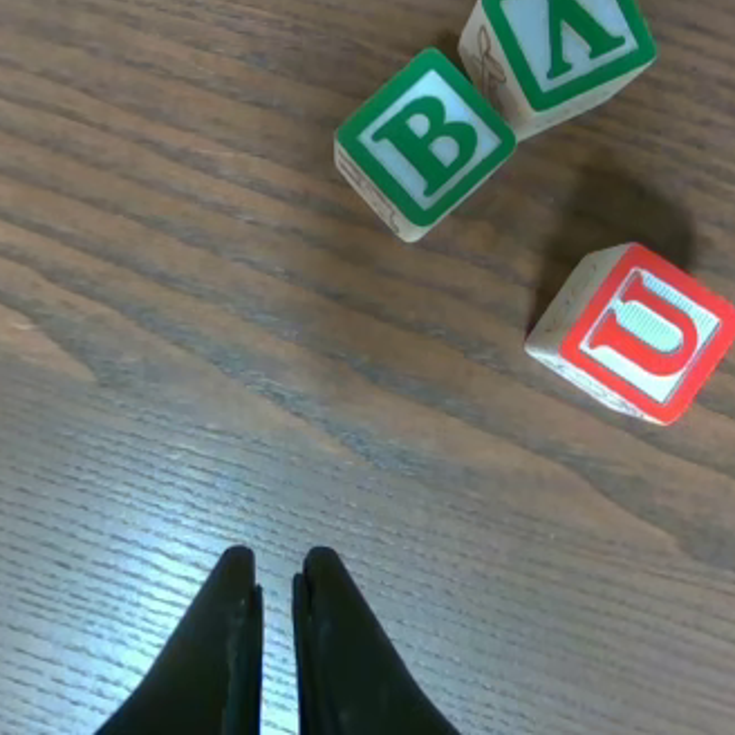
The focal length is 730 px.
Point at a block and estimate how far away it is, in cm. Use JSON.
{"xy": [424, 142], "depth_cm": 16.2}
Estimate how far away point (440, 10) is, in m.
0.191
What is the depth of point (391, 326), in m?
0.193
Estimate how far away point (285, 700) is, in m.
0.196
